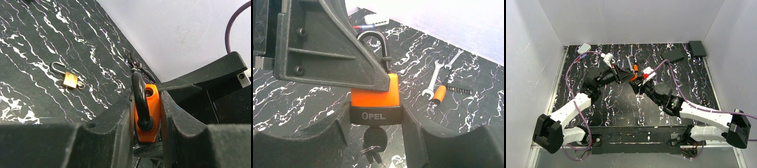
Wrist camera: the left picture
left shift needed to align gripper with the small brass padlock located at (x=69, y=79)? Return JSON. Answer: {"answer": true}
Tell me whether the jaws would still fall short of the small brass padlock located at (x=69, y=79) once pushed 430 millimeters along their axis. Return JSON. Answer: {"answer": false}
